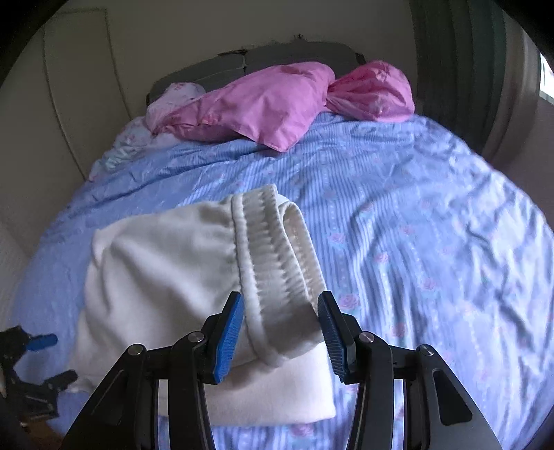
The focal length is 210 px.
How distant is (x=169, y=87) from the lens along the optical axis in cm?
81.7

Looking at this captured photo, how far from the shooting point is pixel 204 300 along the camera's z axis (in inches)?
6.16

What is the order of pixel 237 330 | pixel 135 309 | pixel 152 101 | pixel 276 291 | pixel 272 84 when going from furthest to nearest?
pixel 152 101 → pixel 272 84 → pixel 135 309 → pixel 276 291 → pixel 237 330

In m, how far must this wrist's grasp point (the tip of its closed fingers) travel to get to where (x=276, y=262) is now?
0.032

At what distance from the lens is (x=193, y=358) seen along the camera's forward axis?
0.203 feet

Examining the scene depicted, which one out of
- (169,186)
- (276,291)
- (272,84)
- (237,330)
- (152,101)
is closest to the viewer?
(237,330)

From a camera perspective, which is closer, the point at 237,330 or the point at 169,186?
the point at 237,330

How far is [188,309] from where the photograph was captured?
154 millimetres

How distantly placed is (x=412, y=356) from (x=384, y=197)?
0.900 feet

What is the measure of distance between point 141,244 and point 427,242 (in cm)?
35.0

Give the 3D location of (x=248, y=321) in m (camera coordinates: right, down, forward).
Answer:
(-0.020, 0.054, 0.131)

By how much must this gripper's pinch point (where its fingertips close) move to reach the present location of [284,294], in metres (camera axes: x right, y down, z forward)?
(0.002, 0.001, 0.009)

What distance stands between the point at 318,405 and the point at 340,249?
173 mm

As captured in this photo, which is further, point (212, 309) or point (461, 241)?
point (461, 241)

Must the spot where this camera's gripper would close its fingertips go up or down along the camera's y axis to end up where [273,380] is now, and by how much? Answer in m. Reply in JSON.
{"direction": "down", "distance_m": 0.071}

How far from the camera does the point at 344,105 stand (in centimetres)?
52.3

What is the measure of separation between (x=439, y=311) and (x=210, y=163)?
0.491 meters

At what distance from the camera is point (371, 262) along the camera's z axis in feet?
0.747

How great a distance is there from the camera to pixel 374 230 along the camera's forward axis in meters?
0.256

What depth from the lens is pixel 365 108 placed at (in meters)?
0.490

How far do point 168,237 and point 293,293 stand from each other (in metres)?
0.146

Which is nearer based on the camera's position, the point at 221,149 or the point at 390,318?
the point at 390,318

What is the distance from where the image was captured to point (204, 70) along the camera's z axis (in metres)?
1.230

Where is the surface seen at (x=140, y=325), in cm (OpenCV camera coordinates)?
(-13.0, 8.2, 15.6)

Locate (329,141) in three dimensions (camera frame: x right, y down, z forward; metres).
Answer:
(0.112, -0.218, 0.433)

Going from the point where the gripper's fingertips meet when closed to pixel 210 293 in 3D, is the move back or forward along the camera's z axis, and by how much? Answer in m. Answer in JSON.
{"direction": "forward", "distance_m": 0.031}

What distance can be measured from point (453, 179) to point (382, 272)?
0.283 meters
